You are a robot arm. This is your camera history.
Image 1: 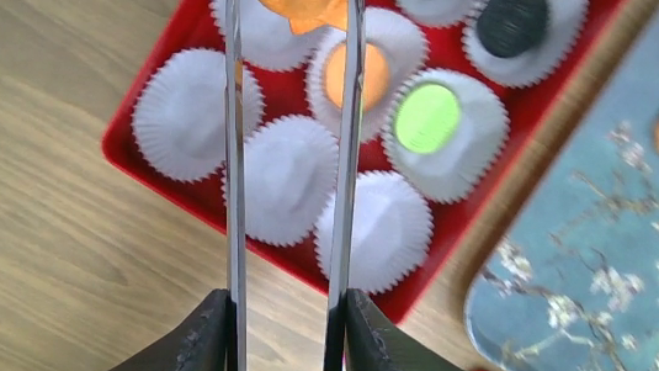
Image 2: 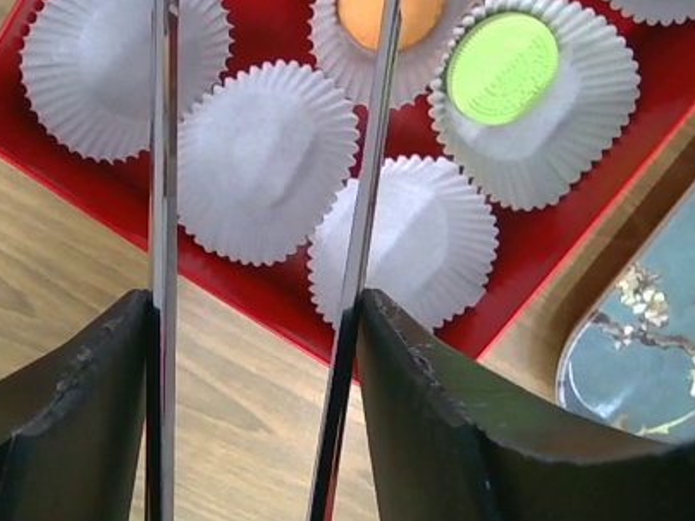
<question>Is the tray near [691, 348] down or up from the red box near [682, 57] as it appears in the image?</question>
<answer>Down</answer>
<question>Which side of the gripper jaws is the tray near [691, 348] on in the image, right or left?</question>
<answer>Right</answer>
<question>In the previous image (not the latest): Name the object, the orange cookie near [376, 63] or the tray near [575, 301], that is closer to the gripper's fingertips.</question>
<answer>The orange cookie</answer>
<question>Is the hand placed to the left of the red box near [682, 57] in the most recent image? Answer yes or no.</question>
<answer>Yes</answer>
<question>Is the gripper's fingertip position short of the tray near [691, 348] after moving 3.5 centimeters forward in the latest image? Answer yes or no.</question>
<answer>Yes</answer>
